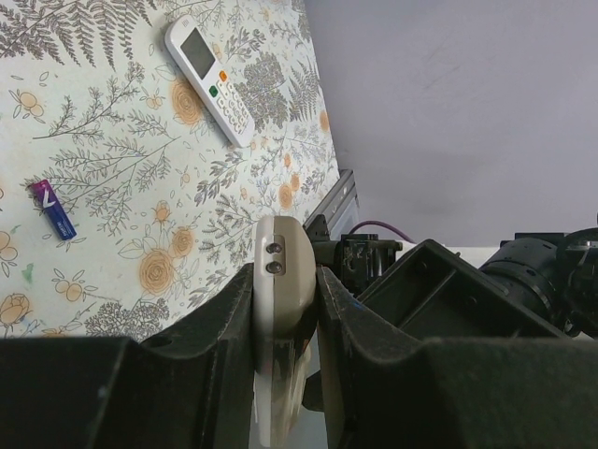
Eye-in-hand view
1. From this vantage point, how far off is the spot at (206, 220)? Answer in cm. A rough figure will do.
In camera coordinates, the spot at (206, 220) has a depth of 39cm.
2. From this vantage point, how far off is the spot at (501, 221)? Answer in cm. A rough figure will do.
In camera coordinates, the spot at (501, 221) has a depth of 73cm.
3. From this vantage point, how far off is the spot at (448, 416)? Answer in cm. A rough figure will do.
In camera coordinates, the spot at (448, 416) has a depth of 3cm.
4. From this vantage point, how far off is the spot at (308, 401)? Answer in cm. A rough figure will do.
In camera coordinates, the spot at (308, 401) has a depth of 20cm.
